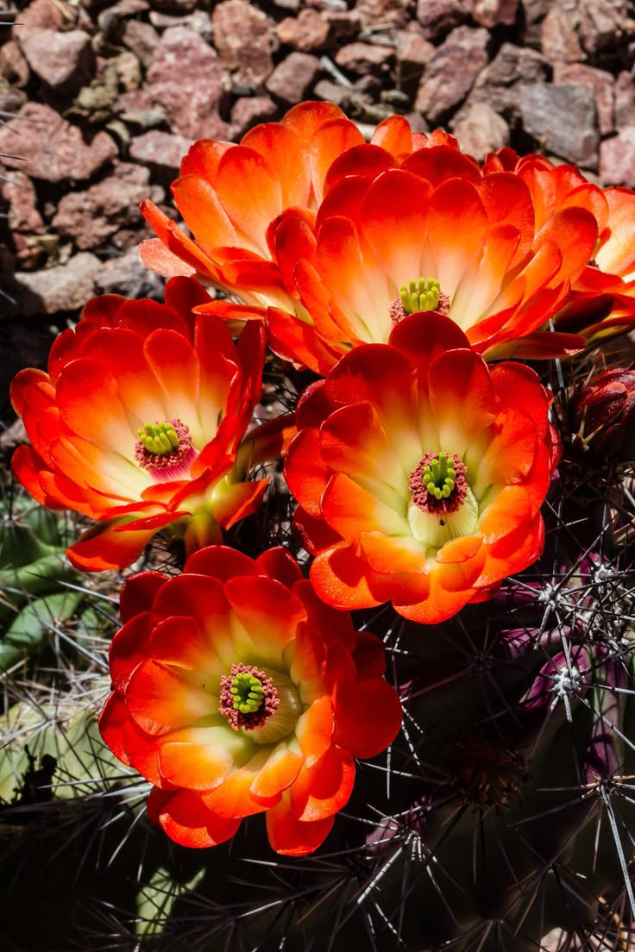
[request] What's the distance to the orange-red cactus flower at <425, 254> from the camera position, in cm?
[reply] 26.9 centimeters, roughly.
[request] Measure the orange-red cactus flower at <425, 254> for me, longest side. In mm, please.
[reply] It's about 57 millimeters long.
